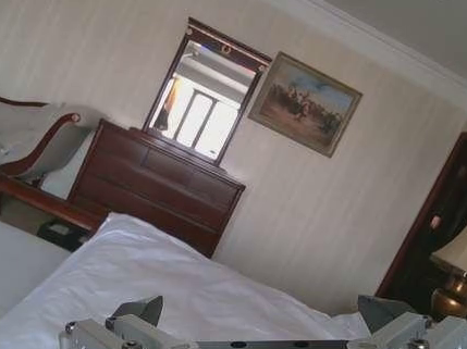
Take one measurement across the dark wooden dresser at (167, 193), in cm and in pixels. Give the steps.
Real span ≈ 109.0 cm
Edges: (85, 158), (228, 219)
Apparent span = √((228 − 85)² + (219 − 158)²) = 155 px
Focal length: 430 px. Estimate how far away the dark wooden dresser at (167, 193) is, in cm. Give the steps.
Distance = focal length × real span ÷ apparent span = 430 × 109.0 ÷ 155 = 302.4 cm
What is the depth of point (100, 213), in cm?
305.6
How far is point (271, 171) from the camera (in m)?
3.51
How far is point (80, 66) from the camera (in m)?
3.29
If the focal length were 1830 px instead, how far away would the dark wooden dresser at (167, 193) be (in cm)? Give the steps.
Distance = focal length × real span ÷ apparent span = 1830 × 109.0 ÷ 155 = 1286.9 cm
